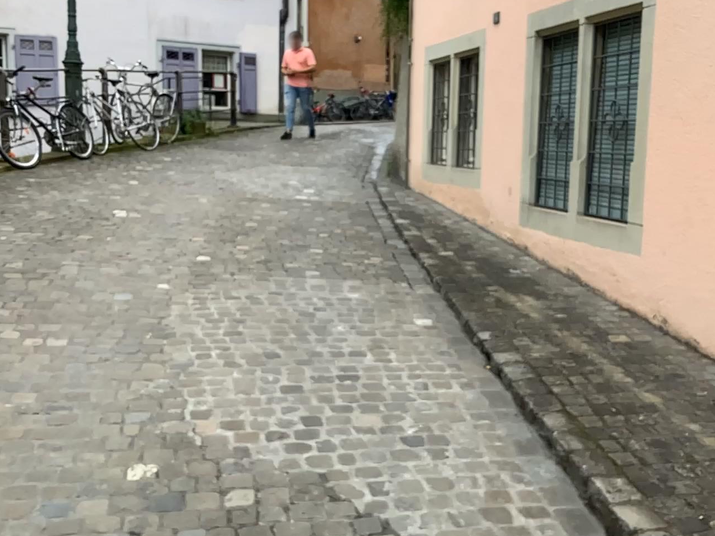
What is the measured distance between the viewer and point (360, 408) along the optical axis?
3451 mm

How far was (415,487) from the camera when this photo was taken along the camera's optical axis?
9.44 ft

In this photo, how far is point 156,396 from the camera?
3.46 m

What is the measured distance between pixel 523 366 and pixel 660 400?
63 centimetres

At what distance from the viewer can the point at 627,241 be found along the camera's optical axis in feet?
15.1

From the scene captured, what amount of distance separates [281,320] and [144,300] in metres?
0.76

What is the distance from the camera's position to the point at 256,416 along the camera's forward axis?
3.33 m

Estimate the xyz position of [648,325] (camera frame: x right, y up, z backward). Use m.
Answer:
(1.45, -0.29, -4.41)

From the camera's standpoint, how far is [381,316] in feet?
15.3

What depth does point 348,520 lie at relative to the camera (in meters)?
2.67

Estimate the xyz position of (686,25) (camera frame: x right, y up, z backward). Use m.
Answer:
(1.49, 1.10, -3.98)

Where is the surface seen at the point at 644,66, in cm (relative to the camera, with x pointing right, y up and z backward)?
(142, 100, -435)

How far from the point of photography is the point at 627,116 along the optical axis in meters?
4.64

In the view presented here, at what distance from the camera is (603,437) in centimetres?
312
